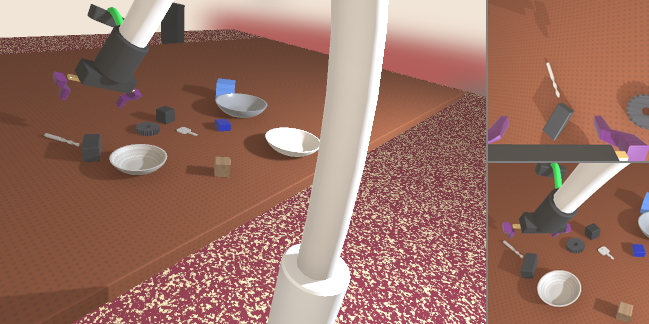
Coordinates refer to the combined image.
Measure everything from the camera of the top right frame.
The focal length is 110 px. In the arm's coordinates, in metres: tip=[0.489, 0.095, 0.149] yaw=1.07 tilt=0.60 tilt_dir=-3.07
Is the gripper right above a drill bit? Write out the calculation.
Drill bit: at (553, 79)
Spot straight below the gripper: (566, 113)
Gap right in the image: about -0.037 m
Gap up in the image: about 0.069 m
Image right, in the arm's axes = (cos(yaw), sin(yaw)) = (cos(1.07), sin(1.07)) = (0.480, 0.877)
Image up, in the arm's axes = (-sin(yaw), cos(yaw)) = (-0.877, 0.480)
Move = gap right * image right + gap up * image up = -0.037 * (0.480, 0.877) + 0.069 * (-0.877, 0.480) = (-0.078, 0.001) m
New position = tip + move = (0.489, 0.095) + (-0.078, 0.001) = (0.411, 0.096) m
Distance to move = sqrt((-0.078)^2 + 0.001^2) = 0.078 m
Lined up (within 0.02 m)? 0.078 >= 0.02, so no
